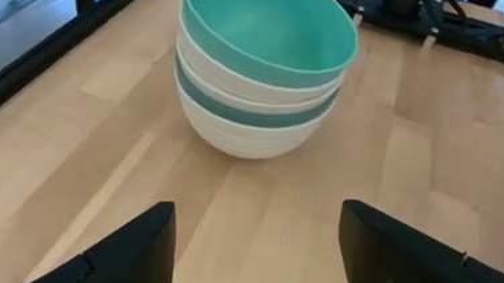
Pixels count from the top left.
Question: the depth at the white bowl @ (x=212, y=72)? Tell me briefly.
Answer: The white bowl @ (x=212, y=72) is at a depth of 325 millimeters.

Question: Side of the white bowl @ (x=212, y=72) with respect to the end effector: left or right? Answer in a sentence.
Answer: To center on the white bowl @ (x=212, y=72), the arm must translate left.

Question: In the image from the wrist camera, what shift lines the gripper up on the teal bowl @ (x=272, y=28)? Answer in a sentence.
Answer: The end effector points straight at the teal bowl @ (x=272, y=28) after shifting 40 millimeters to the right and 22 millimeters up.

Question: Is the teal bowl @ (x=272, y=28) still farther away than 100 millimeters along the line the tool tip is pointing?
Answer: Yes

